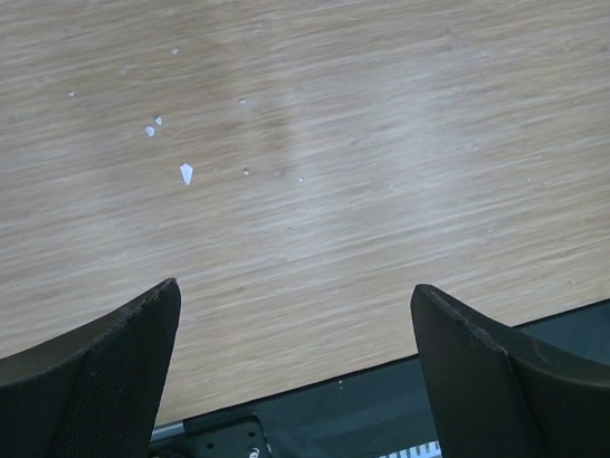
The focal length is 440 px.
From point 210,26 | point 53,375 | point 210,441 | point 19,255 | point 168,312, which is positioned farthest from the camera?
point 210,441

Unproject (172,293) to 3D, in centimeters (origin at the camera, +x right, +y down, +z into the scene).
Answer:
(-4.1, 2.0, 13.8)

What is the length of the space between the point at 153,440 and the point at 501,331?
39.7 centimetres

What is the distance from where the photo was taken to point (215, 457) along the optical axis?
42.2 cm

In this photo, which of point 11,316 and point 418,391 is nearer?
point 11,316

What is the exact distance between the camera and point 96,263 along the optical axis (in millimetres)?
358

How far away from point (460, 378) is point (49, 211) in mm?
339

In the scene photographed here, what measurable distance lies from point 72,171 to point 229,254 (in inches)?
5.39

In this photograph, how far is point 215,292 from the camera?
0.38 metres

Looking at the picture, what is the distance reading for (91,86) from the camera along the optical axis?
0.32 metres

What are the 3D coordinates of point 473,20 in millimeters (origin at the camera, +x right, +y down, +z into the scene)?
(134, -166, 348)

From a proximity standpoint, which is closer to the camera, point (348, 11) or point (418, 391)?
point (348, 11)

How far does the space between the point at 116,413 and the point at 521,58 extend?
39.2cm

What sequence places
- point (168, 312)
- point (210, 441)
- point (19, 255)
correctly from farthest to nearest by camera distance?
point (210, 441) > point (19, 255) > point (168, 312)

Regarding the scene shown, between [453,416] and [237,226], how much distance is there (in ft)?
0.92

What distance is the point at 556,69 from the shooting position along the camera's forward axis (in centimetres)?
37.0

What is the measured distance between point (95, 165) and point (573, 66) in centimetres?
40.3

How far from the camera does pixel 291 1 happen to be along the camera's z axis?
325 millimetres

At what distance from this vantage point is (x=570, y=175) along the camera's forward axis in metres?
0.40

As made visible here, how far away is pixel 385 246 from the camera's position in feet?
1.28

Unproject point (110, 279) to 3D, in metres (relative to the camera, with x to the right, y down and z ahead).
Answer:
(-0.162, 0.042, 0.363)

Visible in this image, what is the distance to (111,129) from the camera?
1.088ft

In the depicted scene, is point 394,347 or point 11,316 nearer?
point 11,316
